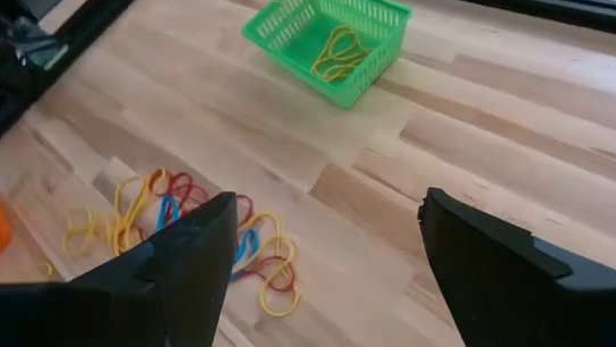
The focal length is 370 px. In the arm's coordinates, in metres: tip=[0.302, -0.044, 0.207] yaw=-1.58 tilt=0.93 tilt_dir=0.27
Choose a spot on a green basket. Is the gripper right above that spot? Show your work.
Green basket: at (289, 28)
Spot straight below the gripper: (404, 297)
Gap right in the image ≈ -0.093 m
Gap up in the image ≈ 0.302 m
Image right, in the arm's axes = (cos(yaw), sin(yaw)) = (cos(-1.58), sin(-1.58)) = (-0.009, -1.000)
Image up, in the arm's axes = (-sin(yaw), cos(yaw)) = (1.000, -0.009)
Move = gap right × image right + gap up × image up = -0.093 × (-0.009, -1.000) + 0.302 × (1.000, -0.009) = (0.303, 0.090) m
Goal = tip + move = (0.302, -0.044) + (0.303, 0.090) = (0.605, 0.046) m
Distance to move = √(0.303² + 0.090²) = 0.316 m
Lined up (within 0.02 m)? 0.316 ≥ 0.02, so no
